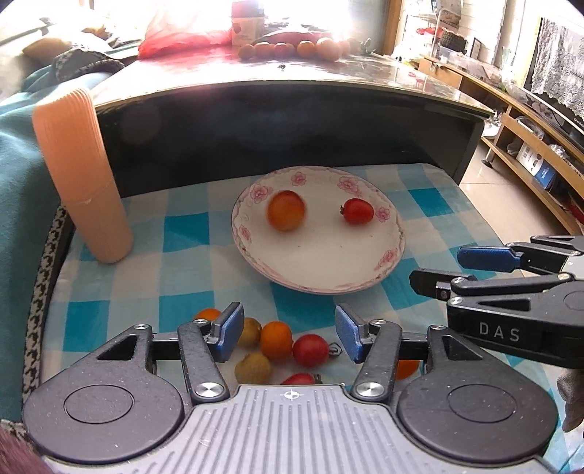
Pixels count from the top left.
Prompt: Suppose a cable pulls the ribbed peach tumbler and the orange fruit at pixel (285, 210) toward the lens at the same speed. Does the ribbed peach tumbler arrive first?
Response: yes

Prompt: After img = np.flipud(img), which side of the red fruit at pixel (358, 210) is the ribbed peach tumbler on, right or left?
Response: left

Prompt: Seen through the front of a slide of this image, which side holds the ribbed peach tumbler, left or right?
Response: left

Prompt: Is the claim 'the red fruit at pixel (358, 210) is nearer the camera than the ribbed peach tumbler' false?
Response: yes

